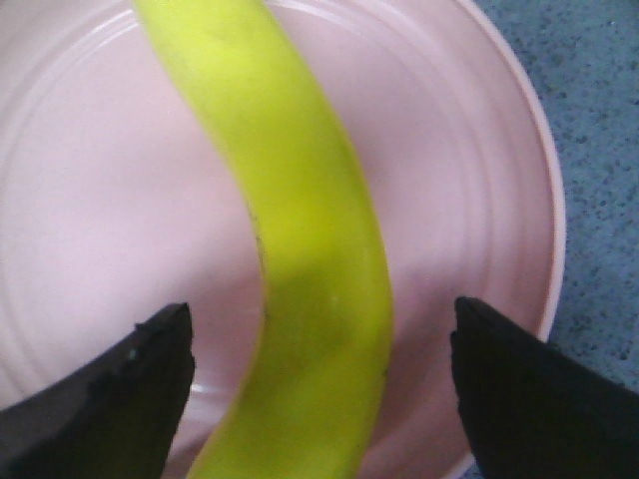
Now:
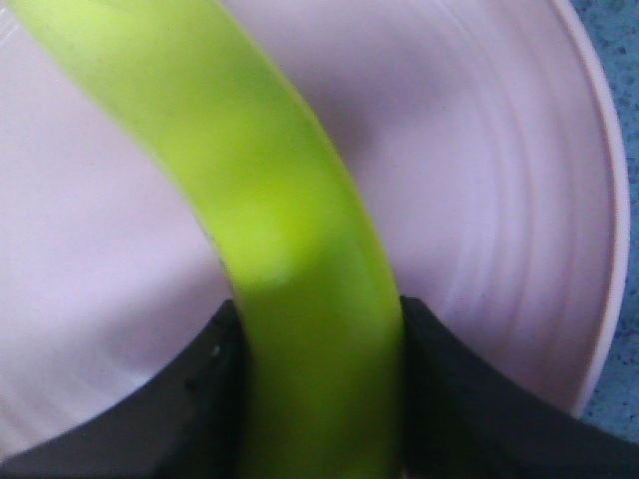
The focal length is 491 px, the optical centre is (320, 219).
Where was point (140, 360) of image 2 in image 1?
hidden
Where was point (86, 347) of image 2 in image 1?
[118, 336]
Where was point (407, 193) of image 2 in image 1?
[386, 208]
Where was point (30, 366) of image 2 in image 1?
[72, 351]
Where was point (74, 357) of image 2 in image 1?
[108, 344]
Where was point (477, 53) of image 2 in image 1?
[442, 96]
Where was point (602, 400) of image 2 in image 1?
hidden
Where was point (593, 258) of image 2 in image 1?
[535, 259]
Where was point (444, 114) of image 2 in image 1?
[416, 144]
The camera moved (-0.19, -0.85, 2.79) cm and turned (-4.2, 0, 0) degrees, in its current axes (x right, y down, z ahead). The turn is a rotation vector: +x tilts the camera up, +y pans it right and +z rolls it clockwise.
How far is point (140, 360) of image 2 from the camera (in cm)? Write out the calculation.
In image 1: hidden, so can't triangulate
Depth by eye: about 13.1 cm
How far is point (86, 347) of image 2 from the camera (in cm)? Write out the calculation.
In image 1: (118, 336)
Lens distortion: small
With the camera's turn undone = (118, 336) rotated by (4.2, 0, 0) degrees = (121, 299)
Shift in y = 299 - 347 = -48 px
Pixels from centre = 299 - 219 = 80 px
Depth = (focal length * move down - pixels from centre * move ahead) / shift = (491 * (-0.85) - 80 * 2.79) / (-48) = (-417.35 - 223.2) / (-48) = -640.55 / (-48) = 13.3 cm
